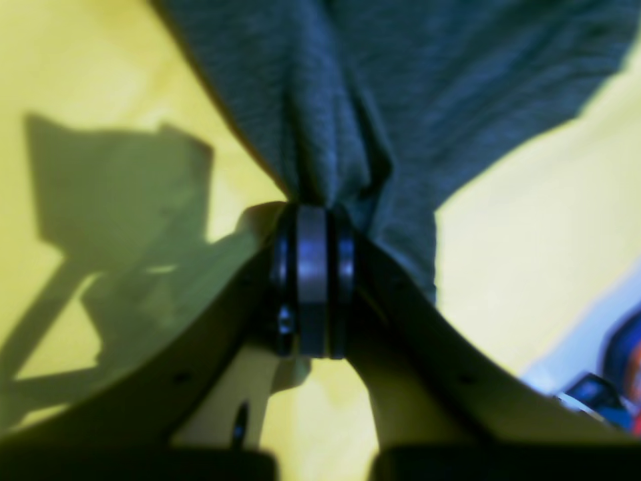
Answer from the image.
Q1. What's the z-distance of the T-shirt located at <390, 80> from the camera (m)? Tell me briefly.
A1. The estimated depth of the T-shirt located at <390, 80> from the camera is 0.12 m.

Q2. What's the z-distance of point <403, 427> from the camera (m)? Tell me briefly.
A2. The estimated depth of point <403, 427> from the camera is 0.07 m.

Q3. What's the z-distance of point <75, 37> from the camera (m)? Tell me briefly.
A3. The estimated depth of point <75, 37> from the camera is 0.08 m.

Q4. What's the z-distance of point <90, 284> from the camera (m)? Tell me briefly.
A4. The estimated depth of point <90, 284> from the camera is 0.10 m.

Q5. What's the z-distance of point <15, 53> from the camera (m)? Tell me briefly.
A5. The estimated depth of point <15, 53> from the camera is 0.08 m.

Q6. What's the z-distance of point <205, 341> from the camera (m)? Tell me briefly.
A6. The estimated depth of point <205, 341> from the camera is 0.07 m.

